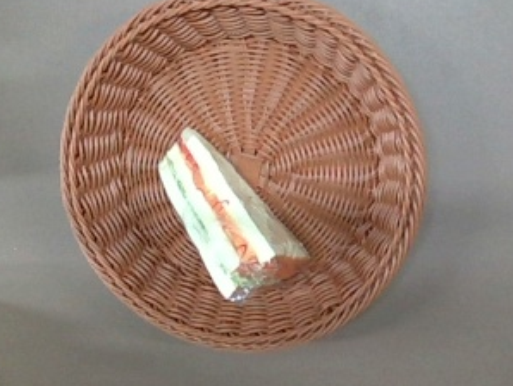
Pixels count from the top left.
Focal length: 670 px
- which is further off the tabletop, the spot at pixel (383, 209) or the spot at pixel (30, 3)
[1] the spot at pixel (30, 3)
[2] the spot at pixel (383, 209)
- [2]
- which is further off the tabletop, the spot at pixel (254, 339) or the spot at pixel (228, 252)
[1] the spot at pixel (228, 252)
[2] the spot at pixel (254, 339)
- [1]
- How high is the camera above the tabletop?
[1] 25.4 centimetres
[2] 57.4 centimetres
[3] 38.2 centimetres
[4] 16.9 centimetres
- [2]
